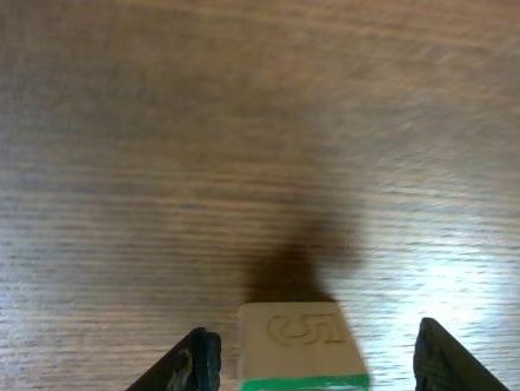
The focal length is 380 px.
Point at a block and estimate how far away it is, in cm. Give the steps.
Position in the image: (301, 370)
Opposite edges: (239, 363), (362, 363)
Size in the image = 362 - 239 = 123 px
Physical size ≈ 3.0 cm
Depth = focal length * physical size / size in the image = 380 * 3.0 / 123 = 9.3 cm
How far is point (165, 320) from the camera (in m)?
0.111
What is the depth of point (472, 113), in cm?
10.5
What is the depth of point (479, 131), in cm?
10.7
